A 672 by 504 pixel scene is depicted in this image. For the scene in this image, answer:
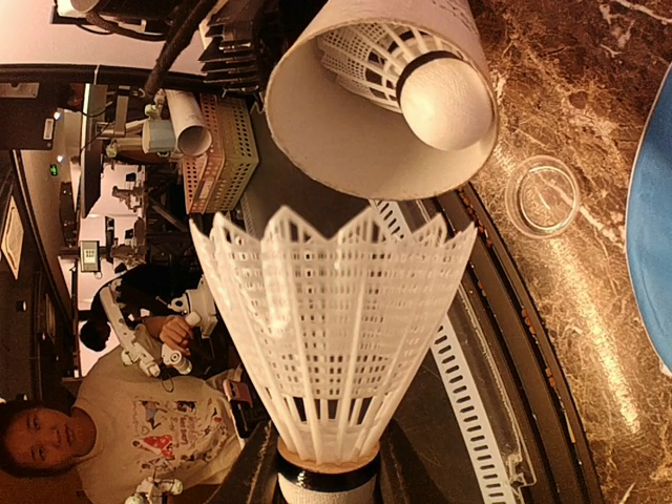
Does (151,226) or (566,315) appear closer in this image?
(566,315)

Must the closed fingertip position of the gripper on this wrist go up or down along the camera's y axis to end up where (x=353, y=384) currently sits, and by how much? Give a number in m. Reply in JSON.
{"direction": "up", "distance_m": 0.027}

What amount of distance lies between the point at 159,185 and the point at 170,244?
846 mm

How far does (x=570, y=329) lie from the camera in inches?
9.19

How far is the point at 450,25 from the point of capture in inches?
3.15

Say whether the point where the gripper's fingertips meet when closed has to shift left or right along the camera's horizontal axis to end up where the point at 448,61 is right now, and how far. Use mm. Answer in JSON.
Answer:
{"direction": "right", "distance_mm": 31}

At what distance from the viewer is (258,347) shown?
66 millimetres

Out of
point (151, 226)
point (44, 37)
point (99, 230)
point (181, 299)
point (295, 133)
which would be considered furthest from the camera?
point (151, 226)

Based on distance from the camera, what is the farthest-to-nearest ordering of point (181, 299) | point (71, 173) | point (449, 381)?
point (71, 173) > point (181, 299) > point (449, 381)

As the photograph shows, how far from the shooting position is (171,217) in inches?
138.86

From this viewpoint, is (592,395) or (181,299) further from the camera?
(181,299)

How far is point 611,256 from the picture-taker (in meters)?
0.206

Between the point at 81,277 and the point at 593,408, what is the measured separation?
149.05 inches

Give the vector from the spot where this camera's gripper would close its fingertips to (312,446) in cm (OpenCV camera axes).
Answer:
(-0.3, -0.9, -2.2)

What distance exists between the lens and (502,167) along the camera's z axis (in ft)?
0.938

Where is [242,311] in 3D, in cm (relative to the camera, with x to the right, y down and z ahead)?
(-1.5, 1.1, 6.4)

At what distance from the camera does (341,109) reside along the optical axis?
0.399 ft

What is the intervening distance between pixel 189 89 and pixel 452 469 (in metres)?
0.798

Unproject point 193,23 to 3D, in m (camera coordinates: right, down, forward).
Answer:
(-0.056, -0.096, 0.123)

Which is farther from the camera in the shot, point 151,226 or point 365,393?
point 151,226

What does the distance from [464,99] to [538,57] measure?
0.251m

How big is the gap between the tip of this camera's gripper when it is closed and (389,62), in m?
0.112

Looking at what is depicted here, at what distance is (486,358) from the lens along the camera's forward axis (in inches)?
11.80

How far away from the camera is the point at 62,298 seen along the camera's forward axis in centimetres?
410.5

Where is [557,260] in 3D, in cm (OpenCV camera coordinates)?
(18.3, 0.7, 24.5)

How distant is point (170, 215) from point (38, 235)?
7.604ft

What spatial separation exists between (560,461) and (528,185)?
9.42 inches
